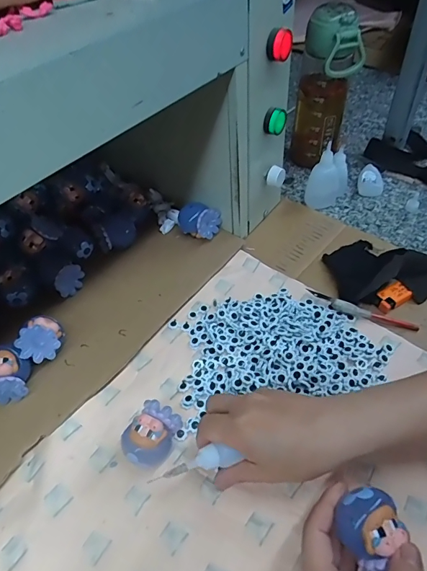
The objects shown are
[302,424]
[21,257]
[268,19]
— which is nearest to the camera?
[302,424]

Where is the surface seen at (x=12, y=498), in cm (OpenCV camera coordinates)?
(-16.5, 17.5, 33.2)

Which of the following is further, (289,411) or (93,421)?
(93,421)

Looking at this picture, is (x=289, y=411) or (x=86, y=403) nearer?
(x=289, y=411)

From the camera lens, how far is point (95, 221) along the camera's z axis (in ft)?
1.62

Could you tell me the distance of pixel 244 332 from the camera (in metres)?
0.41

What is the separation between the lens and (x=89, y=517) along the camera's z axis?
322mm

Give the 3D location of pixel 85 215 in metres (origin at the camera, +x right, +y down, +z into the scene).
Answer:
(-0.162, -0.089, 0.510)

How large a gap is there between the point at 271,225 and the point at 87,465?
1.159ft

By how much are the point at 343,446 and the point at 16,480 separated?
0.27 m

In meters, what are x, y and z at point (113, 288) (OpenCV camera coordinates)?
(-0.117, 0.003, 0.471)

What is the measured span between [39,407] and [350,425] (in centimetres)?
27.3

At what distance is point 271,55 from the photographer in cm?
38.5

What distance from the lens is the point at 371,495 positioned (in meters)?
0.26

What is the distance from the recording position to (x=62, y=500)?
0.33m

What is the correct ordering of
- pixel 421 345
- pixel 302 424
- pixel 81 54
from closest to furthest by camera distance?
pixel 81 54 → pixel 302 424 → pixel 421 345

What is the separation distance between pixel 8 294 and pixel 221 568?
32.5 cm

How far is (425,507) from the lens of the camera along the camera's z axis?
0.32m

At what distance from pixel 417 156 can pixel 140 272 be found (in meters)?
0.46

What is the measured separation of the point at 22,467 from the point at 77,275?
0.658 ft

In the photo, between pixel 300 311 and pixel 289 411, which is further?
pixel 300 311

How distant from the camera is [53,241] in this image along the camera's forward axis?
1.521 feet

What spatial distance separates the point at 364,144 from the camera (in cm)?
66.8
